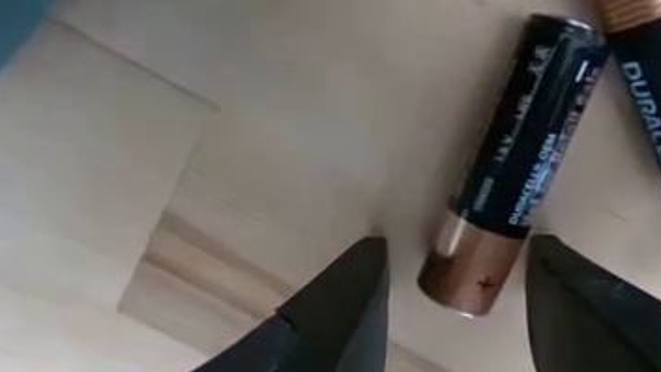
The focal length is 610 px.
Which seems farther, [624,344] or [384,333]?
[384,333]

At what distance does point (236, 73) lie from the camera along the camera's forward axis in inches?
3.67

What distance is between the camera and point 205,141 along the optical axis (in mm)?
96

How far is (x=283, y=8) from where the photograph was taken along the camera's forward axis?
3.54 inches

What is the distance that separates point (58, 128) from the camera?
0.097 m

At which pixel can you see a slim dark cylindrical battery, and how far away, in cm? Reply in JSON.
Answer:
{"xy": [523, 161], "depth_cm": 8.8}

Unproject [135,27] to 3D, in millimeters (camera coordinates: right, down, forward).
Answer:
(-29, -24, 92)

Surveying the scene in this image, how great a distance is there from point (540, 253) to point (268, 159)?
45 mm

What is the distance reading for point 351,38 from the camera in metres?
0.091

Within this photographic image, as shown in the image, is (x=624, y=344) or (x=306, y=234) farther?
(x=306, y=234)

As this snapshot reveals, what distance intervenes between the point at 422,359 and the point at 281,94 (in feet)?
0.168

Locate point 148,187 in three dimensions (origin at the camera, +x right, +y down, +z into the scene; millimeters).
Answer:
(-28, 0, 99)

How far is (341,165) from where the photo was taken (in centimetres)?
9.6

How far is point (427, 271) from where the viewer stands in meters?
0.098

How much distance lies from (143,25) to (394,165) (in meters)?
0.043

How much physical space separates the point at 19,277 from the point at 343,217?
2.12 inches

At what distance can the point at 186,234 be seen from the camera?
10.1cm
